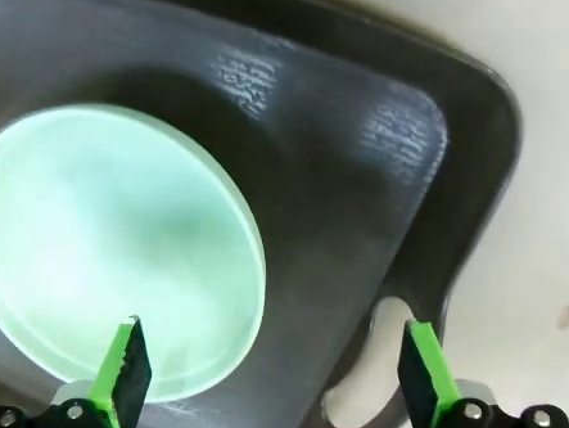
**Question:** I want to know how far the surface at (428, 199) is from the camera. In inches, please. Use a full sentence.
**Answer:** From the lens, the surface at (428, 199) is about 7.3 in away.

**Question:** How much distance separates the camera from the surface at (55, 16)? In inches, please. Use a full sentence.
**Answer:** Seen from the camera, the surface at (55, 16) lies at a depth of 6.4 in.

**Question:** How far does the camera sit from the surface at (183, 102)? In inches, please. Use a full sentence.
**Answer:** Seen from the camera, the surface at (183, 102) lies at a depth of 6.9 in.

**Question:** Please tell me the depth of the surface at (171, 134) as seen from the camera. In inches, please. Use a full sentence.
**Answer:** From the lens, the surface at (171, 134) is about 5.2 in away.

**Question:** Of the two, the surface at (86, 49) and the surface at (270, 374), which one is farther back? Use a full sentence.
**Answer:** Of the surface at (86, 49) and the surface at (270, 374), the camera is farther from the surface at (270, 374).

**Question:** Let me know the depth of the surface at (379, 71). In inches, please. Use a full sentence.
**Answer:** The surface at (379, 71) lies at roughly 6.5 in from the camera.

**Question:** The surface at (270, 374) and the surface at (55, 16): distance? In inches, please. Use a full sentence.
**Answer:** The vector from the surface at (270, 374) to the surface at (55, 16) has a length of 7.8 in.

